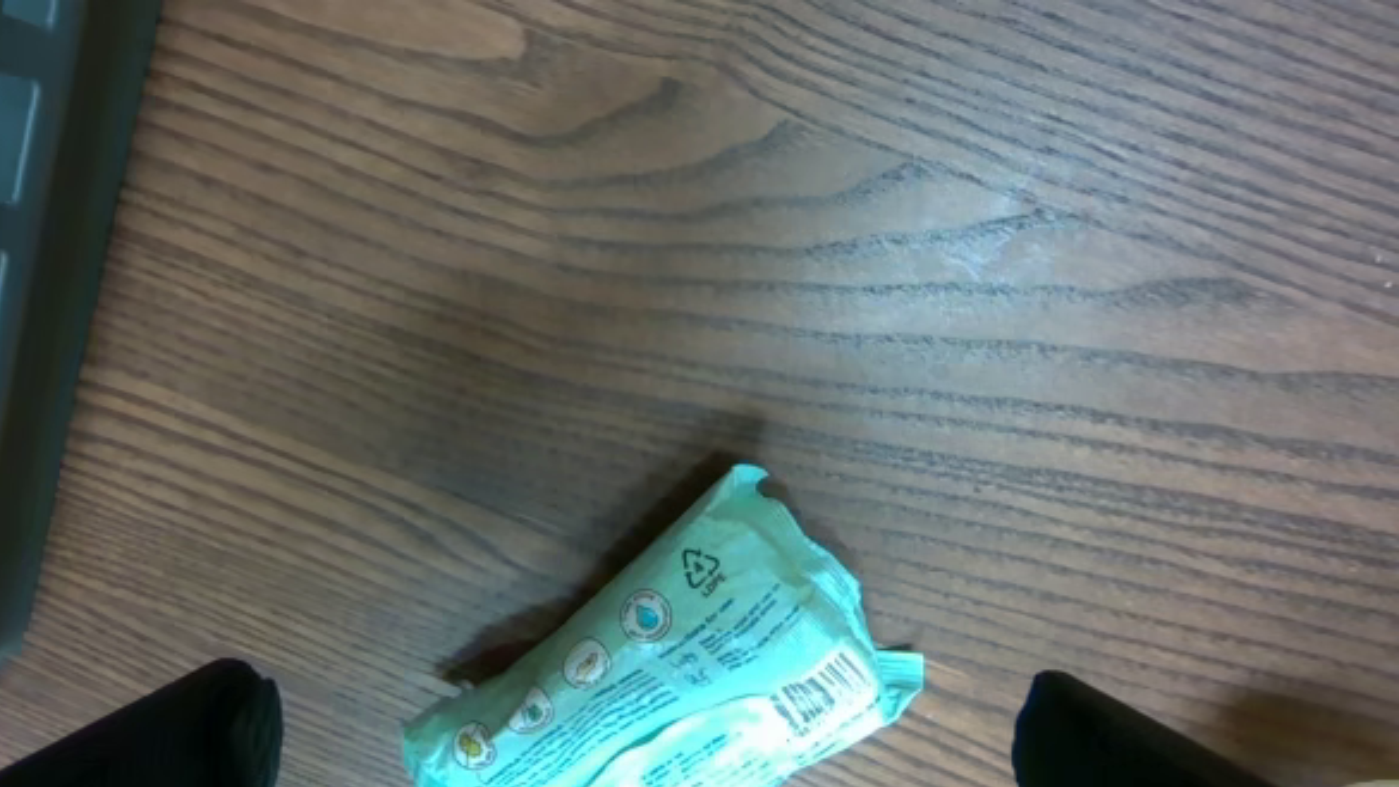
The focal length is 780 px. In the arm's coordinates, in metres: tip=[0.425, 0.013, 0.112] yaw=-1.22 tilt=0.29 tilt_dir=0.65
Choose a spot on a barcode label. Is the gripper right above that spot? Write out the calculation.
Barcode label: pixel (833, 694)
Spot straight below the gripper: (674, 479)
Offset right in the image ≈ 0.043 m
Offset up in the image ≈ -0.050 m
Image right, in the arm's axes = (cos(yaw), sin(yaw)) = (cos(-1.22), sin(-1.22)) = (0.344, -0.939)
Image up, in the arm's axes = (-sin(yaw), cos(yaw)) = (0.939, 0.344)
Move = offset right × image right + offset up × image up = 0.043 × (0.344, -0.939) + (-0.050) × (0.939, 0.344) = (-0.032, -0.058) m
Target = tip + move = (0.425, 0.013) + (-0.032, -0.058) = (0.393, -0.045) m
Distance to move = √((-0.032)² + (-0.058)²) = 0.066 m
Lined up (within 0.02 m)? 0.066 ≥ 0.02, so no
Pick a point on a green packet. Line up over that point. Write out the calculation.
Green packet: pixel (711, 678)
Spot straight below the gripper: (674, 479)
Offset right in the image ≈ 0.012 m
Offset up in the image ≈ -0.044 m
Image right, in the arm's axes = (cos(yaw), sin(yaw)) = (cos(-1.22), sin(-1.22)) = (0.344, -0.939)
Image up, in the arm's axes = (-sin(yaw), cos(yaw)) = (0.939, 0.344)
Move = offset right × image right + offset up × image up = 0.012 × (0.344, -0.939) + (-0.044) × (0.939, 0.344) = (-0.037, -0.026) m
Target = tip + move = (0.425, 0.013) + (-0.037, -0.026) = (0.388, -0.013) m
Distance to move = √((-0.037)² + (-0.026)²) = 0.045 m
Lined up to begin with (within 0.02 m)? 0.045 ≥ 0.02, so no
